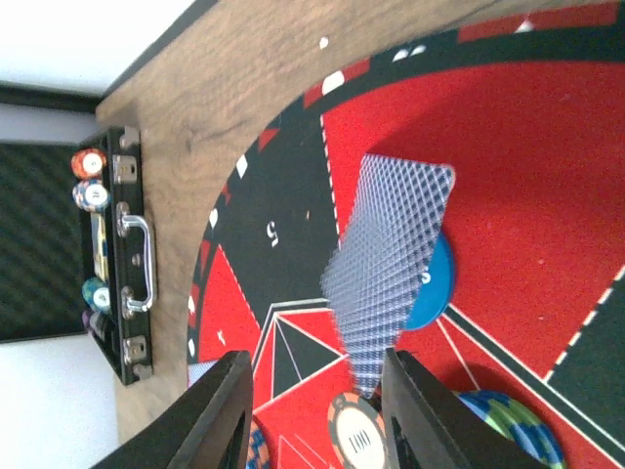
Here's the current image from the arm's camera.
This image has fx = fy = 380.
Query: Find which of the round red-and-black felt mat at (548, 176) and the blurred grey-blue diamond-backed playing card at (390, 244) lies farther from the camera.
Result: the blurred grey-blue diamond-backed playing card
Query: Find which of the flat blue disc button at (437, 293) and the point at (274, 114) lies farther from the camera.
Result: the point at (274, 114)
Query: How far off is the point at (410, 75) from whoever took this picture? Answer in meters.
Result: about 0.15 meters
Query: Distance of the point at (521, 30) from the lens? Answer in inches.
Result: about 4 inches
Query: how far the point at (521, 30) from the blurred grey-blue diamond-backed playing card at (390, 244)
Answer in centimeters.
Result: about 8 centimeters
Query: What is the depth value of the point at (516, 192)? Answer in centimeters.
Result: about 12 centimeters
